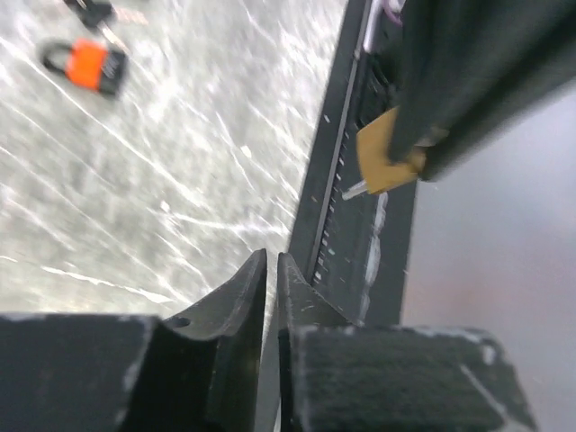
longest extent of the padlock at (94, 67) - 8 centimeters
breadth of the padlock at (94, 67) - 4 centimeters
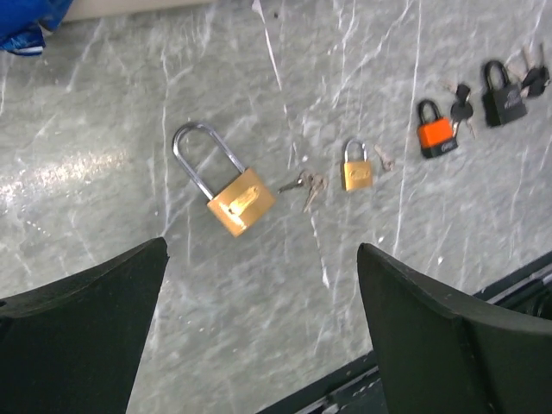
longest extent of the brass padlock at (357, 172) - 6 centimeters
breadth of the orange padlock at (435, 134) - 4 centimeters
